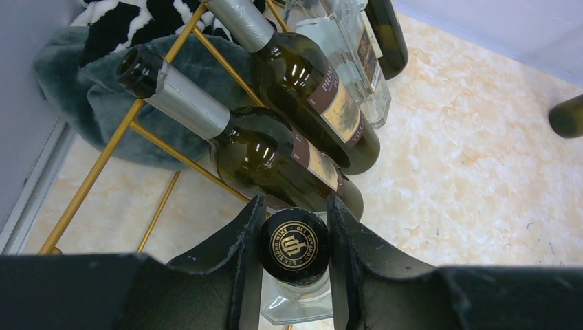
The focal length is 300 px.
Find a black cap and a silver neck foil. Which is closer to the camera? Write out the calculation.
Black cap: at (294, 238), depth ~ 11.4 cm
Silver neck foil: at (181, 100), depth ~ 18.6 cm
Comparison: 11.4 < 18.6
Closer to the camera: black cap
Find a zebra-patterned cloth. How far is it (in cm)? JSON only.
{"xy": [126, 23], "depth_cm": 33.8}
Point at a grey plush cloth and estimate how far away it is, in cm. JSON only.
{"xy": [84, 92], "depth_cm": 34.0}
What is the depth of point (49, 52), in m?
0.332
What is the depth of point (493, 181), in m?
0.500
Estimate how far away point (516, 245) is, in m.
0.477
